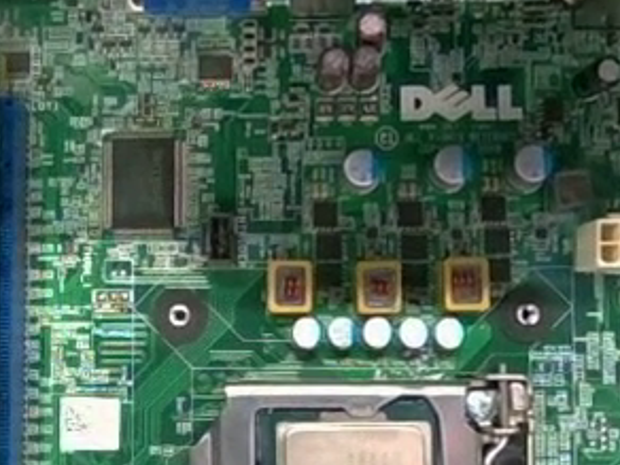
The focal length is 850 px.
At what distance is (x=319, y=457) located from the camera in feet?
0.571

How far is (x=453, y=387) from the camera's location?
0.180 meters

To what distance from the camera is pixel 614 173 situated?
19.1 centimetres

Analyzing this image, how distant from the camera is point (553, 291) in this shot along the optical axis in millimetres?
187

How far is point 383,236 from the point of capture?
187 millimetres

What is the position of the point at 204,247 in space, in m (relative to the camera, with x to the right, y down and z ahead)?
(-0.022, 0.003, 0.175)

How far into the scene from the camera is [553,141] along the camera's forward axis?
0.191 m

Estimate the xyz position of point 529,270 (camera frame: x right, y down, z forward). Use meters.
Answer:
(0.047, 0.009, 0.187)

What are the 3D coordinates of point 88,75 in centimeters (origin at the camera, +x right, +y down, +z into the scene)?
(-5.0, -3.5, 18.9)

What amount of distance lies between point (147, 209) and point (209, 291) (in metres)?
0.023

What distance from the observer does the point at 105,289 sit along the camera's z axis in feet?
0.600

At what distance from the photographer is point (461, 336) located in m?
0.183

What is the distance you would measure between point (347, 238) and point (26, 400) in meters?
0.079

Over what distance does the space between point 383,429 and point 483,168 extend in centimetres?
6.1

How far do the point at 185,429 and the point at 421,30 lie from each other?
0.336 ft

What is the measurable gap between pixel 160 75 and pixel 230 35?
0.059 feet

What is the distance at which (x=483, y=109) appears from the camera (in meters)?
0.192

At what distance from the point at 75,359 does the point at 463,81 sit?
0.105 meters
